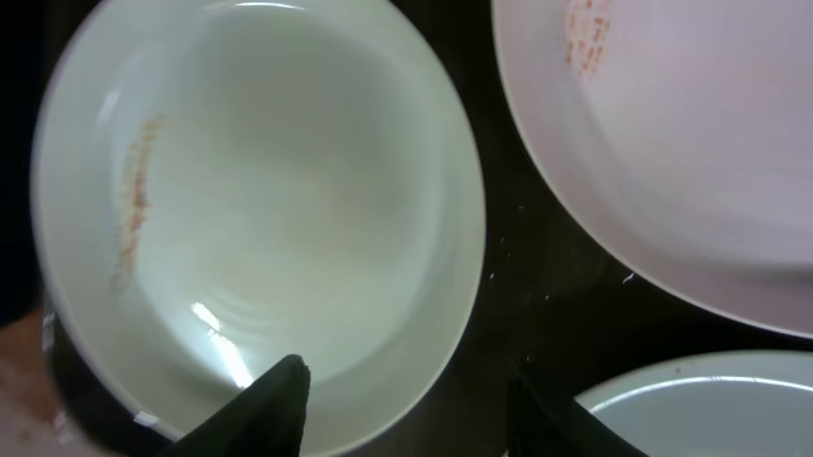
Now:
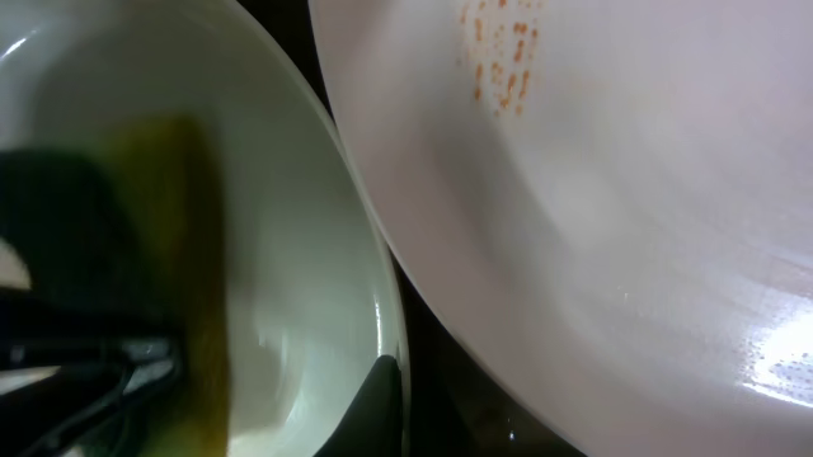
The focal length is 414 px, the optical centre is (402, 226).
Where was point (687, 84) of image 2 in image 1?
[758, 32]
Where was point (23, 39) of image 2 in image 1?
out of view
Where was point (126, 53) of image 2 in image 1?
out of view
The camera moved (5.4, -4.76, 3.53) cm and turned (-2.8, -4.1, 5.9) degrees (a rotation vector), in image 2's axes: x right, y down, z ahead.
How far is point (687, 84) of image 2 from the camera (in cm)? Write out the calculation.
Match in image 1: (758, 32)
Lens distortion: small
Without the rotation = (758, 32) rotated by (2.8, 4.1, -5.9) degrees = (798, -49)
Shift in y = -49 - 84 = -133 px
Pixels from centre = -49 - 226 = -275 px
Depth = (focal length * move down - pixels from centre * move ahead) / shift = (414 * (-4.76) - (-275) * 3.53) / (-133) = (-1970.64 - (-970.75)) / (-133) = -999.89 / (-133) = 7.5 cm
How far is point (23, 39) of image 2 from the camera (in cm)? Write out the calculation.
Match in image 1: out of view, so can't triangulate
Depth by eye ~ 12.4 cm
